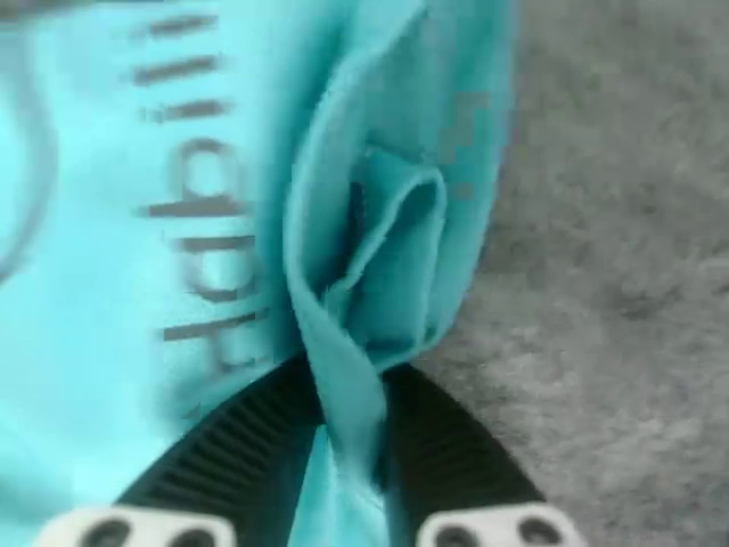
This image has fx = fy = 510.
the point at (485, 360) z-depth = 125 mm.
farther target (the point at (594, 456), the point at (499, 238)) = The point at (594, 456).
distant one of the point at (622, 227), the point at (574, 421) = The point at (574, 421).
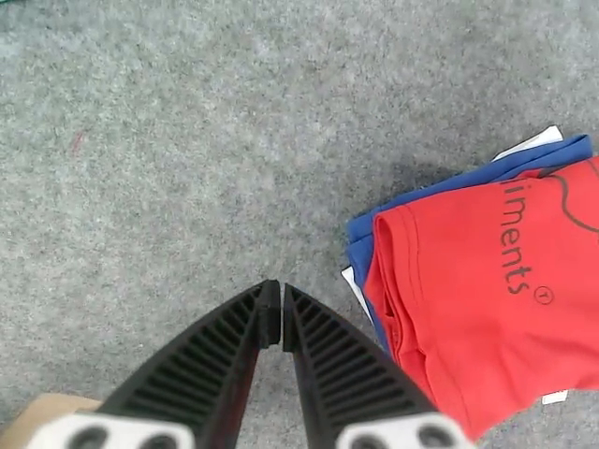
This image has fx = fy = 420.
the point at (397, 299) z-depth = 238 mm.
farther target (the point at (463, 24), the point at (317, 379)) = The point at (463, 24).
